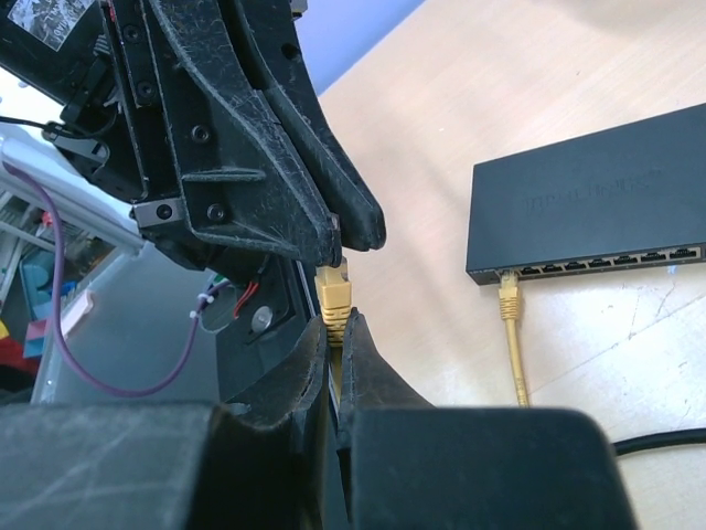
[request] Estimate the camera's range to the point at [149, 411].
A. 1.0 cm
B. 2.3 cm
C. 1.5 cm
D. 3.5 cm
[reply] D
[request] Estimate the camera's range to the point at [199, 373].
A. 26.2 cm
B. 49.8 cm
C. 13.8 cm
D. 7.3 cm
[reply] B
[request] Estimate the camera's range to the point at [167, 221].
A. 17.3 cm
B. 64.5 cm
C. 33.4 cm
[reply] A
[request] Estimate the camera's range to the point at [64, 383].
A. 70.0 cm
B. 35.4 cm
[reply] A
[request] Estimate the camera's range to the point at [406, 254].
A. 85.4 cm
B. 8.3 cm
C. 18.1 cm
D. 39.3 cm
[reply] D
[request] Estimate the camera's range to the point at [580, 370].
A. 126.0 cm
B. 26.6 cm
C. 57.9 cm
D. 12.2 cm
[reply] B
